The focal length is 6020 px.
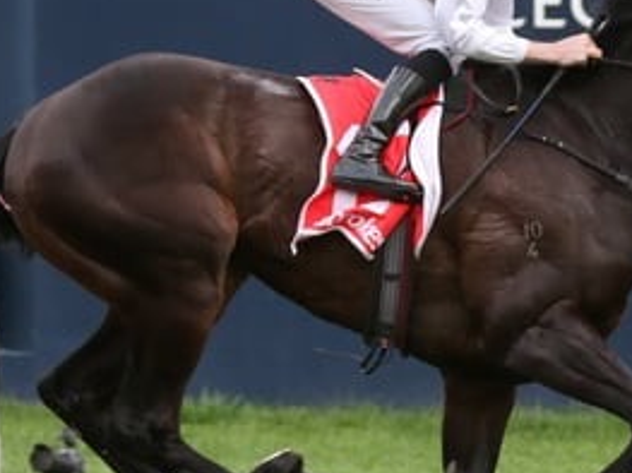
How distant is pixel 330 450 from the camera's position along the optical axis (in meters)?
19.3

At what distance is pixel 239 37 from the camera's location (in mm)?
21241

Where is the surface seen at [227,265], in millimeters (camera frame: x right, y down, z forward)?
(-195, 63, 13213)

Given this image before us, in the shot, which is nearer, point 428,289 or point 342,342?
point 428,289

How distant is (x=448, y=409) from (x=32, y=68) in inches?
323

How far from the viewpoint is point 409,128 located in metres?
13.0

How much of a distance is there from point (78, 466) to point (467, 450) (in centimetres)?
411

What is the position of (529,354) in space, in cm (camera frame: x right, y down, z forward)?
(45, 25, 1265)

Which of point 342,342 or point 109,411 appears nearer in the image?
point 109,411

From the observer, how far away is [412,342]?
1300cm

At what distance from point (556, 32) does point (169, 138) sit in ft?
25.6

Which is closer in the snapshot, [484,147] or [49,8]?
[484,147]

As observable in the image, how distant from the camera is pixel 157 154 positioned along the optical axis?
13.1m

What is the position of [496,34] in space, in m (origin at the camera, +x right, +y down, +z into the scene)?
(0.39, -0.44, 12.99)

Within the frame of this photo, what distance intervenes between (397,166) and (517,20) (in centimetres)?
780

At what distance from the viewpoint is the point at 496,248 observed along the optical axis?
42.2ft

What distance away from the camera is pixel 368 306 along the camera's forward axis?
1296cm

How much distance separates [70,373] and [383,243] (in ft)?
3.26

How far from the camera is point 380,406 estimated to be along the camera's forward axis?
21.1 metres

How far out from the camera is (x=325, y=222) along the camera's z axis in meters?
12.9

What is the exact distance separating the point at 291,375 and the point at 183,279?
8.18m
